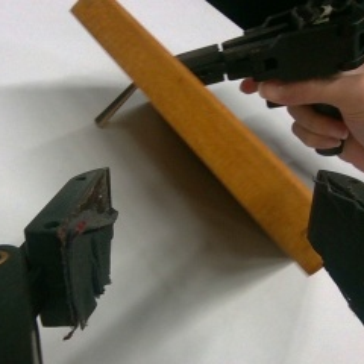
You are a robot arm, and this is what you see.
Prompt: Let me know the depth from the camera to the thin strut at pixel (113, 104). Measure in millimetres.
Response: Around 229 mm

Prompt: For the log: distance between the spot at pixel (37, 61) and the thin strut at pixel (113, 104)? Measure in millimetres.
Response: Around 75 mm

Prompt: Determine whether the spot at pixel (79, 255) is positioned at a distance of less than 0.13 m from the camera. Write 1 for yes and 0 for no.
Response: 1

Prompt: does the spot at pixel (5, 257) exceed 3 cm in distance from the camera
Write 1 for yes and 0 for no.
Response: 1

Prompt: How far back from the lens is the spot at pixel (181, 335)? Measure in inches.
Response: Around 6.1 in

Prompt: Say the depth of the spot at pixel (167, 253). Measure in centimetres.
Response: Around 18.4 cm

